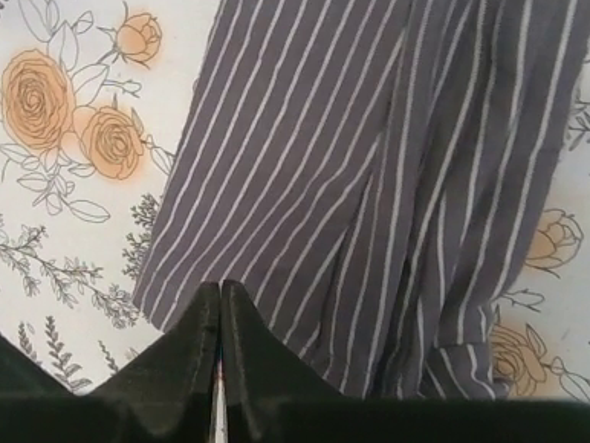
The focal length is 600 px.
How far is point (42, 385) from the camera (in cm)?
27.6
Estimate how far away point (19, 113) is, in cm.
24.4
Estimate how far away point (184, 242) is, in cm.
20.4
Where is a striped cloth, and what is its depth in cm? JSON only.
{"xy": [407, 17], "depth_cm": 14.6}
